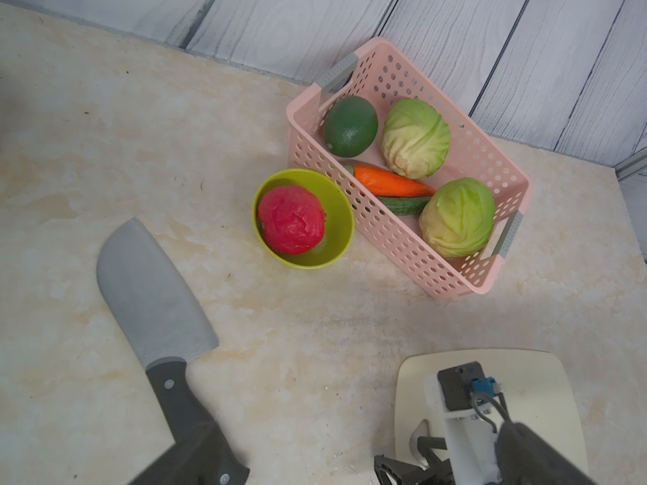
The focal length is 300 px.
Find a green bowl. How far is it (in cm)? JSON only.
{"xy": [330, 250], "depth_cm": 34.3}
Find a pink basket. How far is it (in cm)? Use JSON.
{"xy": [386, 80], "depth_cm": 43.3}
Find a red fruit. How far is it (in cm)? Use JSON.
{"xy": [292, 217], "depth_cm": 29.6}
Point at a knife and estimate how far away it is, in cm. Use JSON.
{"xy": [147, 294], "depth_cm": 29.2}
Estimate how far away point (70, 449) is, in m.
0.24
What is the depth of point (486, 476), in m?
0.22
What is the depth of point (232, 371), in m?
0.30
